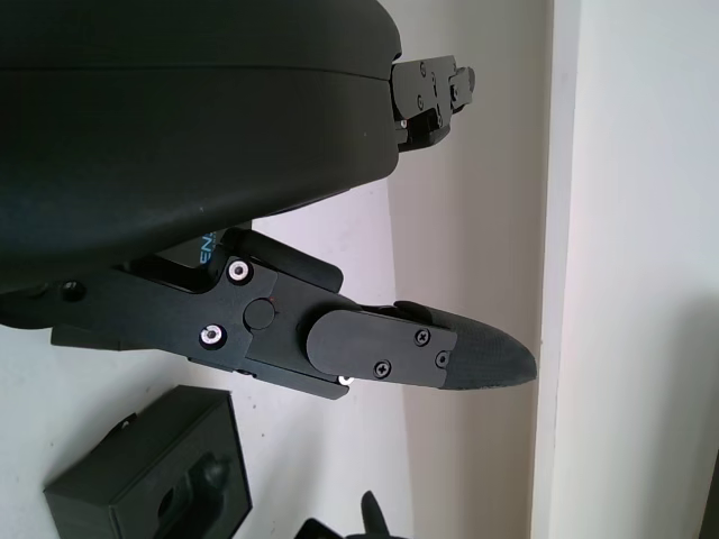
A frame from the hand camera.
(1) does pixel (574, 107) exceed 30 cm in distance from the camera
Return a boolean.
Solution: true
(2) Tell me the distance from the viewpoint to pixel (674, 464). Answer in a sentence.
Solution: Pixel (674, 464) sits about 53 cm away.
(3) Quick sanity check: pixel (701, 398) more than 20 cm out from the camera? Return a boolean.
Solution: true
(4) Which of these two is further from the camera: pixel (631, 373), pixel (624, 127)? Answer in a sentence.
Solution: Pixel (631, 373) sits farther back.
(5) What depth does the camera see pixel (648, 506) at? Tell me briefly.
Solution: Estimated at 56 cm.
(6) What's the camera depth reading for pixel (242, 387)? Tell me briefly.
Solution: 31 cm from the camera.
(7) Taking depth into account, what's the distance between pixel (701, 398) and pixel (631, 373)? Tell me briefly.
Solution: 7 cm or so.
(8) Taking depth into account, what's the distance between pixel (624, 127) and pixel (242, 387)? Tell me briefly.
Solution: Roughly 43 cm.
